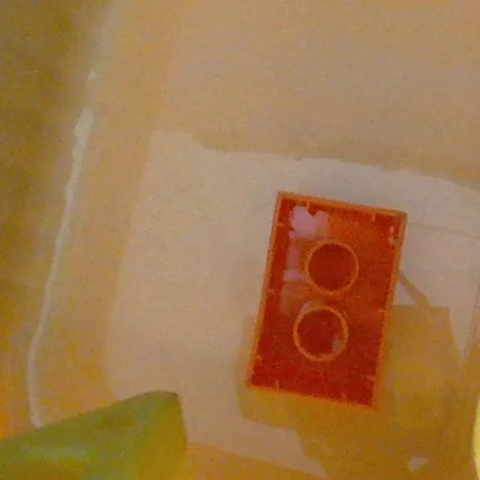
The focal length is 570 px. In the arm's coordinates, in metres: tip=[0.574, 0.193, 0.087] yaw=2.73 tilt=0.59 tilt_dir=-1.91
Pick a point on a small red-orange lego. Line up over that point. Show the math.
Small red-orange lego: pixel (333, 260)
Spot straight below the gripper: (336, 377)
Error right in the image ≈ 0.000 m
Error up in the image ≈ 0.027 m
Image right, in the arm's axes = (cos(yaw), sin(yaw)) = (cos(2.73), sin(2.73)) = (-0.916, 0.400)
Image up, in the arm's axes = (-sin(yaw), cos(yaw)) = (-0.400, -0.916)
Move = error right × image right + error up × image up = 0.000 × (-0.916, 0.400) + 0.027 × (-0.400, -0.916) = (-0.011, -0.025) m
Goal = tip + move = (0.574, 0.193) + (-0.011, -0.025) = (0.563, 0.168) m
Distance to move = √((-0.011)² + (-0.025)²) = 0.027 m
Lined up before moving (within 0.02 m)? 0.027 ≥ 0.02, so no
